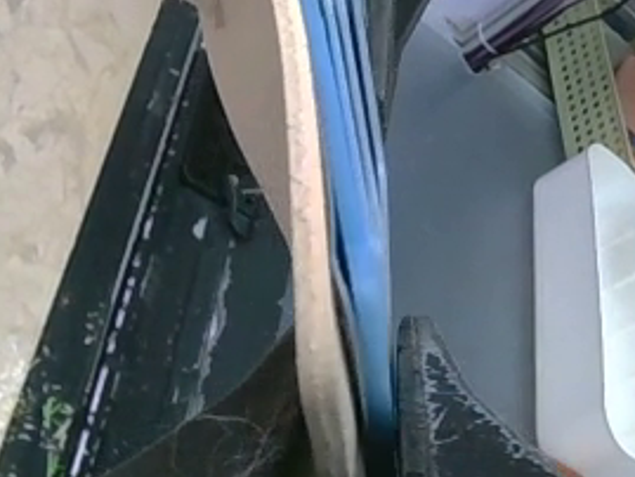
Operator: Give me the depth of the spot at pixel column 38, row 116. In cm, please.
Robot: 60.1cm
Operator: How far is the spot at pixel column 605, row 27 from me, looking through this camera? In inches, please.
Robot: 43.2in
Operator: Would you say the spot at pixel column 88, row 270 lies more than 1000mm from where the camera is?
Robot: no
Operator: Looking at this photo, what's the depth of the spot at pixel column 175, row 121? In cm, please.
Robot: 67.6cm
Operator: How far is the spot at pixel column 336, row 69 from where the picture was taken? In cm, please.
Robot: 11.8cm
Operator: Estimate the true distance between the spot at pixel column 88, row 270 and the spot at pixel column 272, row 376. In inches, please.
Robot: 18.9in
